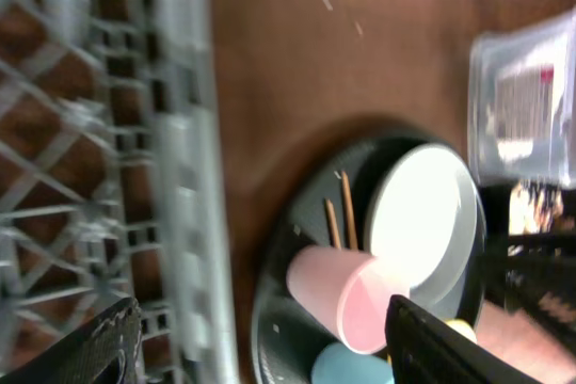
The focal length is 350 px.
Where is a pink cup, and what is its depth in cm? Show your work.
Position in the image: (344, 283)
Edges: (320, 322), (378, 258)
Span in pixels = √((378 − 320)² + (322 − 258)²) = 86 px
Physical span ≈ 6.8 cm
Distance = focal length × physical span / span in pixels = 350 × 6.8 / 86 = 27.7 cm
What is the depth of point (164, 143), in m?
0.222
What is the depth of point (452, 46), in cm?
42.7
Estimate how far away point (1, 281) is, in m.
0.209
